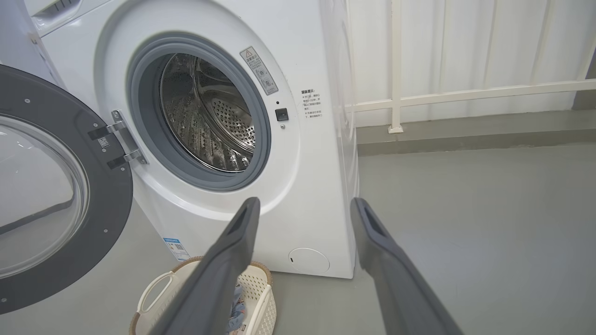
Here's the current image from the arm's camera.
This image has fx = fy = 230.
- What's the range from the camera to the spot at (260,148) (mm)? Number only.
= 438
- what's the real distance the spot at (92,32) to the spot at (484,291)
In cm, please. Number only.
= 95
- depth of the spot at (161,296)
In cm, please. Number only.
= 51
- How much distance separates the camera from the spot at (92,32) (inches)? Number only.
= 15
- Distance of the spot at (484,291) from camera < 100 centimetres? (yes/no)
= Yes
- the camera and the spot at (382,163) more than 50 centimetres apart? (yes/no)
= Yes
